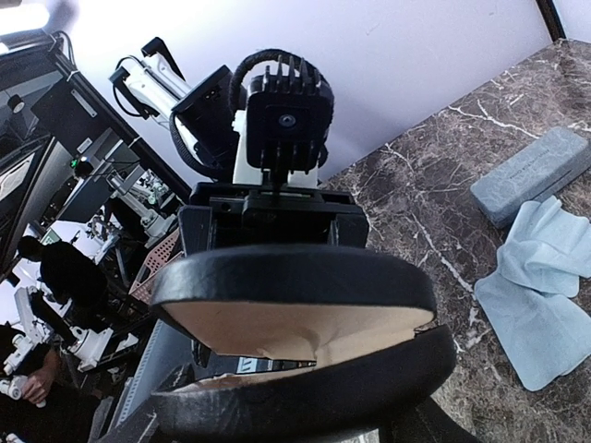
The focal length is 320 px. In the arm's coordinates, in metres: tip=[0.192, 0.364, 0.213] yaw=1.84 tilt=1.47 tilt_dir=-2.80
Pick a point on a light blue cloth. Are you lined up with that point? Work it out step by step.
Light blue cloth: pixel (542, 329)
Spot straight below the gripper: below the image
Error right in the image ~ 0.121 m
Error up in the image ~ 0.068 m
Image right, in the arm's axes = (cos(yaw), sin(yaw)) = (cos(1.84), sin(1.84)) = (-0.266, 0.964)
Image up, in the arm's axes = (-sin(yaw), cos(yaw)) = (-0.964, -0.266)
Move = error right * image right + error up * image up = 0.121 * (-0.266, 0.964) + 0.068 * (-0.964, -0.266) = (-0.098, 0.099) m
Goal = tip + move = (0.192, 0.364) + (-0.098, 0.099) = (0.094, 0.463) m
Length of the move = sqrt((-0.098)**2 + 0.099**2) = 0.139 m
Lined up (within 0.02 m)? 0.139 >= 0.02, so no
